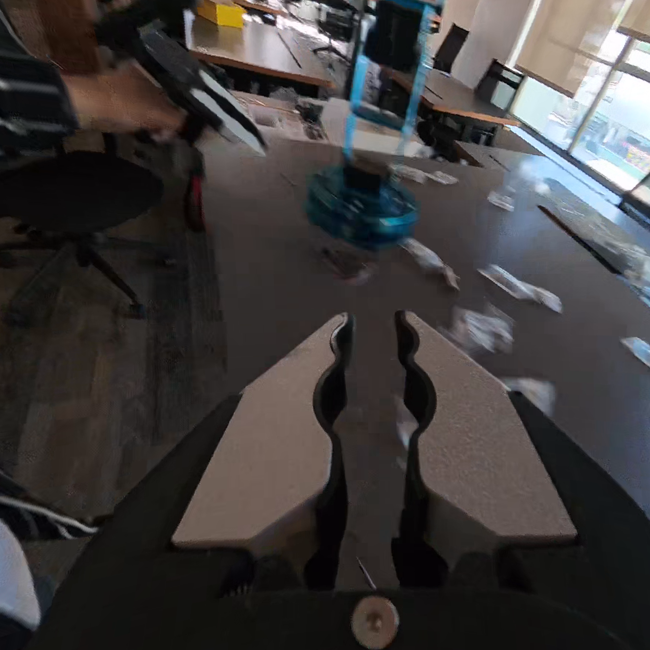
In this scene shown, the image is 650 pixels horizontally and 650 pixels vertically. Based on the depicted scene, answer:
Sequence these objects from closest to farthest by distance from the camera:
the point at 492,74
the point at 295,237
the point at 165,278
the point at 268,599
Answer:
the point at 268,599 < the point at 295,237 < the point at 165,278 < the point at 492,74

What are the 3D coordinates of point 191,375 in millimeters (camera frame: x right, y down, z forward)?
(-507, 200, 1609)

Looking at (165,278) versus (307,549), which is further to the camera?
(165,278)

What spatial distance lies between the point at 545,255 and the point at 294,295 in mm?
412

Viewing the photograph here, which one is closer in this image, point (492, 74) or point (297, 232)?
point (297, 232)

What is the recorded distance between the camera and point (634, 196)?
232.8 cm

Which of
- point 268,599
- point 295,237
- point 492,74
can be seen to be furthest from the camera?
point 492,74

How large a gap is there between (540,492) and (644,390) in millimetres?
434

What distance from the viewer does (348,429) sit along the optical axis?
11.31 inches

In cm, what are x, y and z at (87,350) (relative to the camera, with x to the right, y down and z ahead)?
(-88.0, 10.4, 162.6)

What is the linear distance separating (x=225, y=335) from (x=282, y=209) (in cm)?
23.4

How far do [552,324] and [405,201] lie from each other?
0.742 ft

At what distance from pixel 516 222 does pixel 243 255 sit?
1.529 feet

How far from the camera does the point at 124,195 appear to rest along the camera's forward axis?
1616mm

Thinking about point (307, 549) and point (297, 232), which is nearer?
point (307, 549)

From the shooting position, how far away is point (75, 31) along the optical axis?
2984 millimetres

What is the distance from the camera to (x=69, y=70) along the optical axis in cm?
311.0

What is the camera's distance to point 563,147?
13.557ft

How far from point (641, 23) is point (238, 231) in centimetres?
475.0

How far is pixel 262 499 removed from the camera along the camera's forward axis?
0.232ft

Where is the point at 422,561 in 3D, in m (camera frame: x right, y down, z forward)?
(0.059, 0.143, 0.223)

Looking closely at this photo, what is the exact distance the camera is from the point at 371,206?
39.6 centimetres

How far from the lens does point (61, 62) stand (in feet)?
10.111
